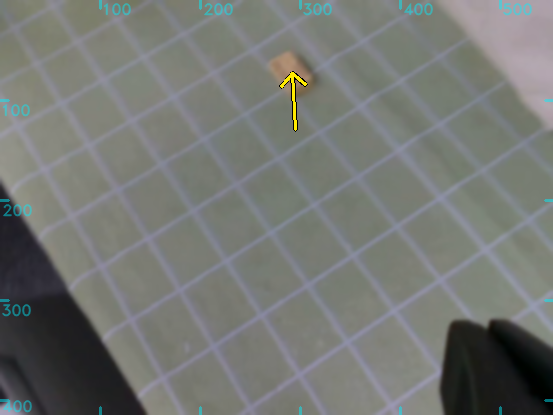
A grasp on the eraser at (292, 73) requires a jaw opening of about 2.8 centimetres.
